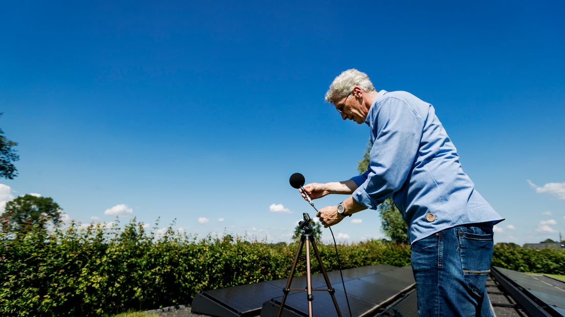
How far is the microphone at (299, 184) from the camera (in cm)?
260.0
